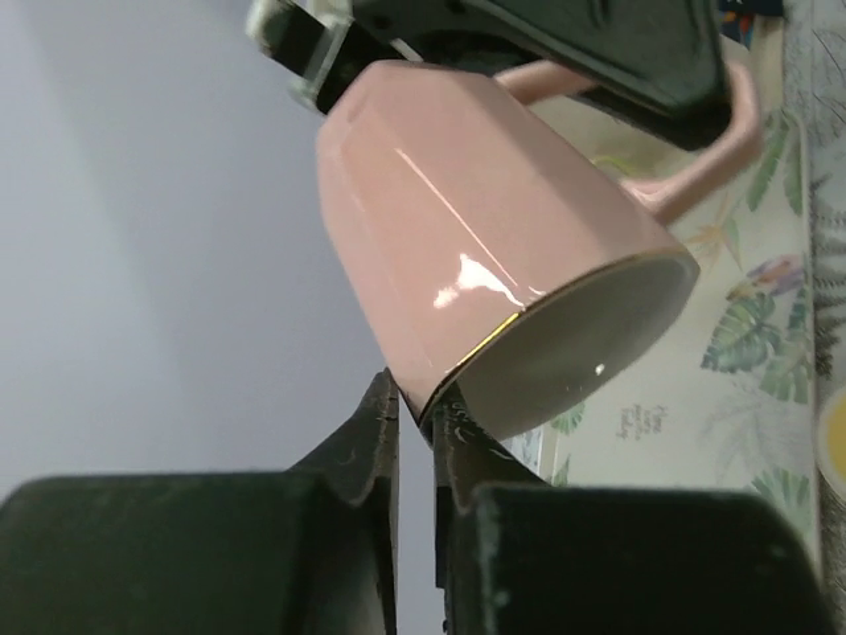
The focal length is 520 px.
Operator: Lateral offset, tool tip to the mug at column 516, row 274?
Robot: From here, 23mm to the right.
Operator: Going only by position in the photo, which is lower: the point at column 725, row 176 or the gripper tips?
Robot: The gripper tips are lower in the photo.
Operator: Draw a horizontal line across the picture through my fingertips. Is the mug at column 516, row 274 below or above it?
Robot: The mug at column 516, row 274 appears above the fingertips in the picture.
